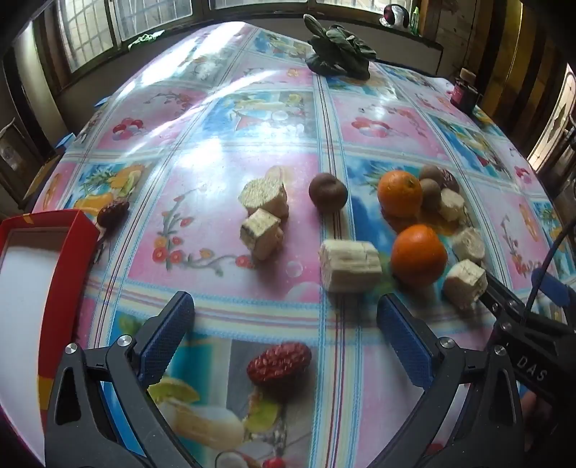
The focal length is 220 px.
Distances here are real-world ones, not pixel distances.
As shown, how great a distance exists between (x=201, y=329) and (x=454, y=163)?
0.276m

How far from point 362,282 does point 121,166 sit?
9.76 inches

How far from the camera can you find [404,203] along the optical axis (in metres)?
0.127

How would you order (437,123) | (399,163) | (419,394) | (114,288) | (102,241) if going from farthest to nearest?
(437,123) → (399,163) → (102,241) → (114,288) → (419,394)

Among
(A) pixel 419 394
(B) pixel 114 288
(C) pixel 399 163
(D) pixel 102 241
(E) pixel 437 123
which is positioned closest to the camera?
(A) pixel 419 394

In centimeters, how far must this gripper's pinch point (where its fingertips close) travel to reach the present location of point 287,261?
2.0

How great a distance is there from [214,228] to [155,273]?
49 millimetres

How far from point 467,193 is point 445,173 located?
0.141ft

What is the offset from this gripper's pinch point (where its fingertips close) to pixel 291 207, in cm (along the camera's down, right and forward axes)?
(-5.3, 0.5, 1.7)

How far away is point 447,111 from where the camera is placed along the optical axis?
26.7 cm

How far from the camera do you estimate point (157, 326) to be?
0.076 m

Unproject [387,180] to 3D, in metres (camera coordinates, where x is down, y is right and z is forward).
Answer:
(-0.036, 0.067, 0.132)

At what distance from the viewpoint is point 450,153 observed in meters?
0.192

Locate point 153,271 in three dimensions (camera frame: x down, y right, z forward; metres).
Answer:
(0.023, -0.084, 0.122)

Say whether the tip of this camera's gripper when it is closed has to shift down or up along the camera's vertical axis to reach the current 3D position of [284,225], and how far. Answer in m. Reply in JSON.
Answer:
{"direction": "up", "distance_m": 0.041}

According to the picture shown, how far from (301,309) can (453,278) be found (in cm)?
9.3

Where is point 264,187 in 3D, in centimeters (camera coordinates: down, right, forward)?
(-3.0, -1.3, 13.6)

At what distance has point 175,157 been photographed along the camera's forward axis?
0.182m

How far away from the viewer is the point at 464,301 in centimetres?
9.8

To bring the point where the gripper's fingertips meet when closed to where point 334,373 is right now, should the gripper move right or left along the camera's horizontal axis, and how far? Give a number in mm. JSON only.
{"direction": "right", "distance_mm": 25}

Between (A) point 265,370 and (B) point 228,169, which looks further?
(B) point 228,169

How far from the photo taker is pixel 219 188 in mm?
158

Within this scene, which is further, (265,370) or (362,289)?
(362,289)

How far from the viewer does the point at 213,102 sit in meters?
0.242

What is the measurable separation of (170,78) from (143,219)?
0.834 ft

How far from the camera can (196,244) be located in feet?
0.436
